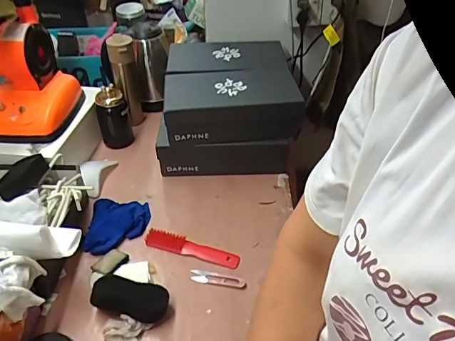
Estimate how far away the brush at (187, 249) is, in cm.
78.0
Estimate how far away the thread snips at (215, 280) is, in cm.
73.1
